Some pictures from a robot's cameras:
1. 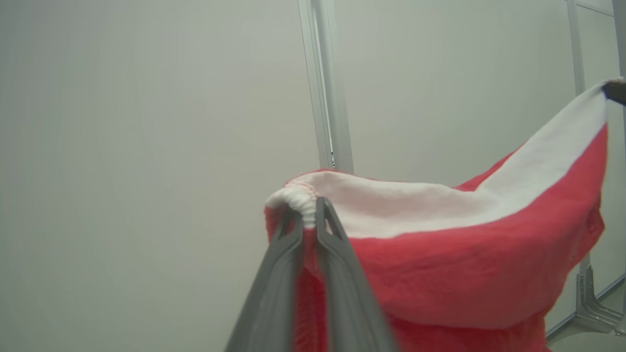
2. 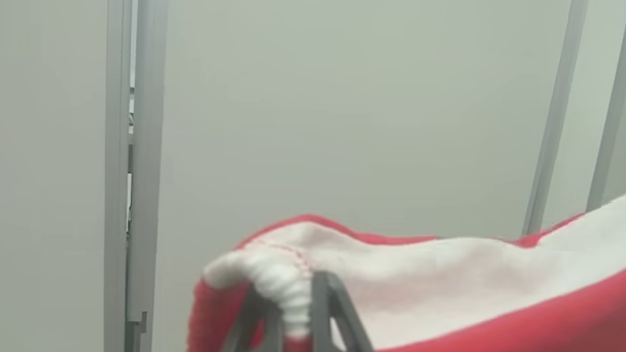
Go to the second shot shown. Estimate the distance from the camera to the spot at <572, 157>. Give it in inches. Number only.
46.9
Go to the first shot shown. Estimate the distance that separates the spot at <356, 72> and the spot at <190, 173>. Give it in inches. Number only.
14.6
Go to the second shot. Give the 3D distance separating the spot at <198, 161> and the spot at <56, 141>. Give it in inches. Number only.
7.6
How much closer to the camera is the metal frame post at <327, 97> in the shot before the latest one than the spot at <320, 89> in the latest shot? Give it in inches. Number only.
14.7
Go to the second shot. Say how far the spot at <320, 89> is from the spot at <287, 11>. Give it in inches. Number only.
5.0
